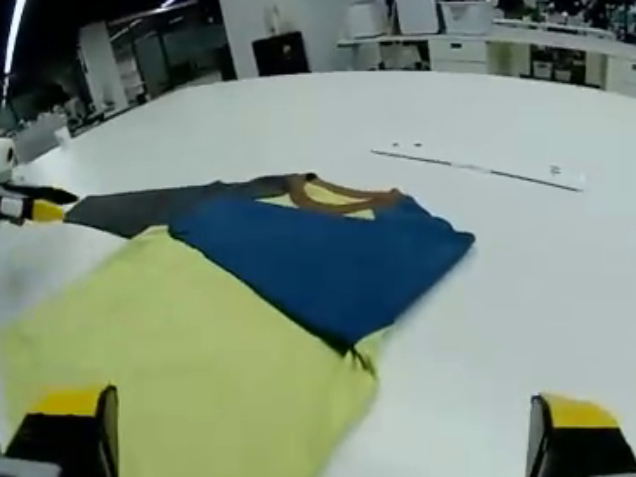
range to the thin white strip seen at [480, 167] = 41.4 centimetres.
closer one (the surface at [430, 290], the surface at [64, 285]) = The surface at [430, 290].
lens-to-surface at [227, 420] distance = 19.9 centimetres.
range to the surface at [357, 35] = 243.6 centimetres.
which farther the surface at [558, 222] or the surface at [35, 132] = The surface at [35, 132].
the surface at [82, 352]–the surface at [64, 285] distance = 14.3 centimetres.
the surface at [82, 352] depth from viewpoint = 26.7 centimetres.
